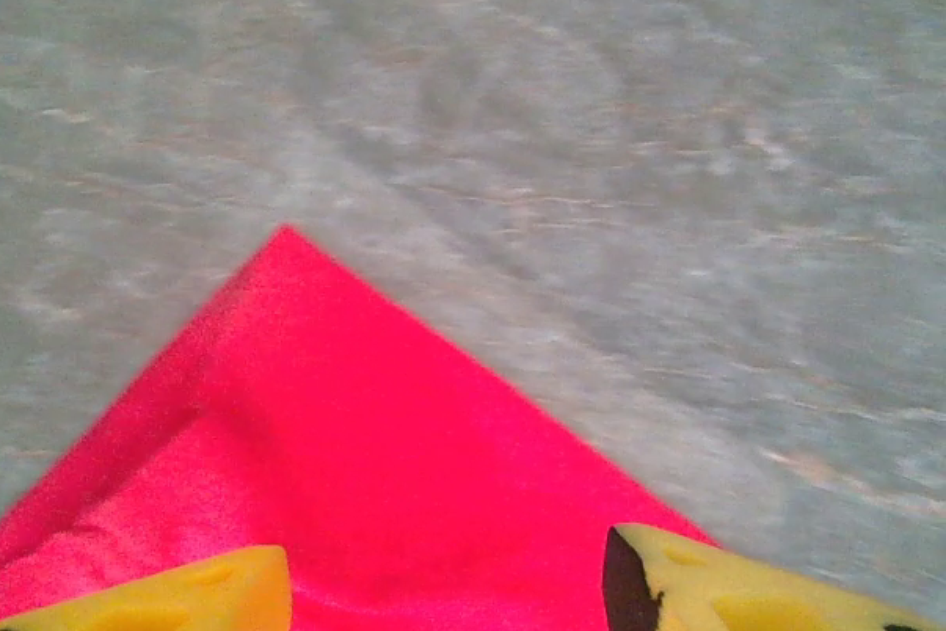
Input: quick check: the red cloth near (306,419) left or right of the tool tip
Options: left | right
Output: left
Input: Project the fingertip-to-red cloth near (306,419) vector onto the approach axis: how long is it?
Options: 632 mm | 192 mm | 349 mm | 106 mm
Output: 106 mm
